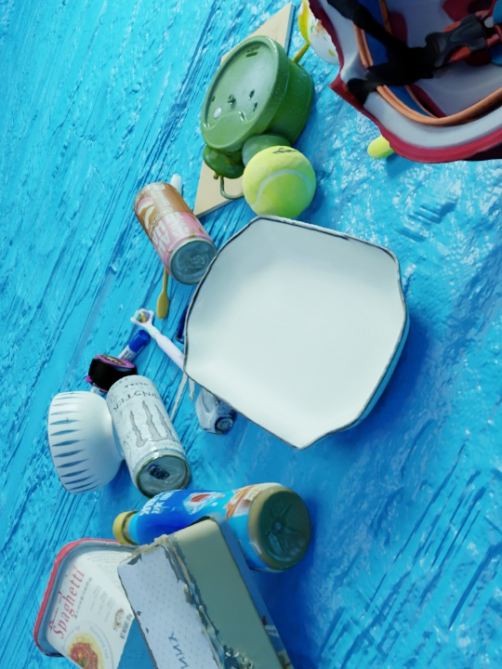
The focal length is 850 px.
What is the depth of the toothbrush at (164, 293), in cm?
101.1
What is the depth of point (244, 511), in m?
0.674
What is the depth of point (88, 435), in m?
0.931
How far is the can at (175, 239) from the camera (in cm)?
93.9
